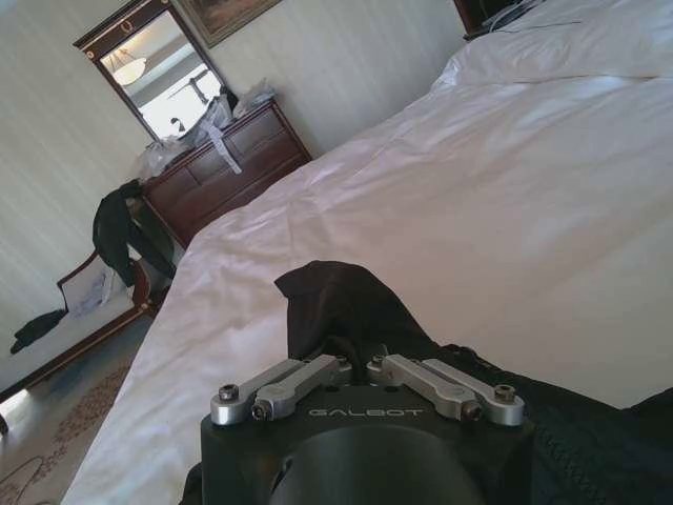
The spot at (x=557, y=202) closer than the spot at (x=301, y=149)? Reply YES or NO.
YES
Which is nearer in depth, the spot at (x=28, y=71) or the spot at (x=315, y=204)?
spot at (x=315, y=204)
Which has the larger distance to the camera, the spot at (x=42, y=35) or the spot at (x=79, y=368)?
spot at (x=79, y=368)
